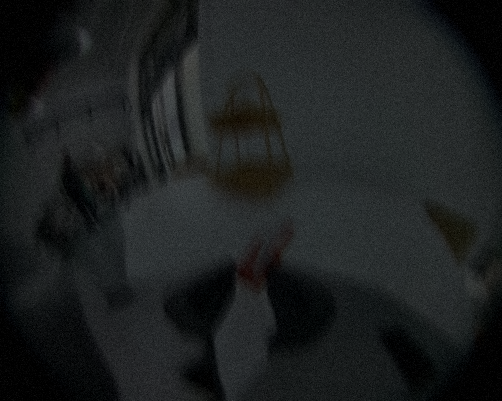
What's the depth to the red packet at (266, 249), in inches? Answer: Approximately 4.2 inches
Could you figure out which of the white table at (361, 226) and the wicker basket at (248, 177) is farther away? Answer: The wicker basket
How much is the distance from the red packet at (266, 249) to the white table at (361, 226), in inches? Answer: Approximately 8.8 inches
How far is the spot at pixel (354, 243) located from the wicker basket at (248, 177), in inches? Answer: Approximately 13.6 inches
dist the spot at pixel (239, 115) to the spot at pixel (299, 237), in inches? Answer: Approximately 11.4 inches
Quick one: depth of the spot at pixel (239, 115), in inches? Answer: Approximately 9.5 inches
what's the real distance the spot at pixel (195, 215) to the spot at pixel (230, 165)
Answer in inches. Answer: Approximately 26.1 inches
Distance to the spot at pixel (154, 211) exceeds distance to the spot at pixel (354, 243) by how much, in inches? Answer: Approximately 6.2 inches
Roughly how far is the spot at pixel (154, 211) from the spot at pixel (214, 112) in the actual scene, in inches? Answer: Approximately 31.3 inches
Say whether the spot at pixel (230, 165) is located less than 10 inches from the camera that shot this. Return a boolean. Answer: False
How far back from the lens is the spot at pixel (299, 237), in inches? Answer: Approximately 7.6 inches
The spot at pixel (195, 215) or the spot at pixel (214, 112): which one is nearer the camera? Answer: The spot at pixel (195, 215)
